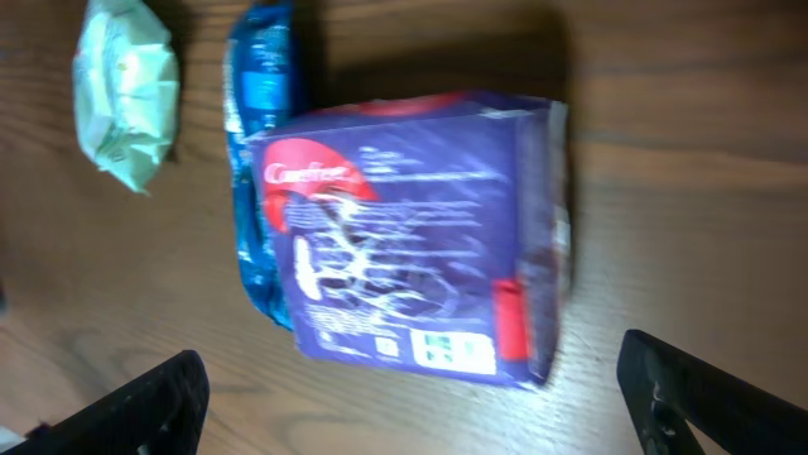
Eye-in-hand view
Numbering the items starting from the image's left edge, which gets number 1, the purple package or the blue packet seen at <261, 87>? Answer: The blue packet
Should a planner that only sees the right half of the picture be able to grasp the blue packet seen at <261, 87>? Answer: No
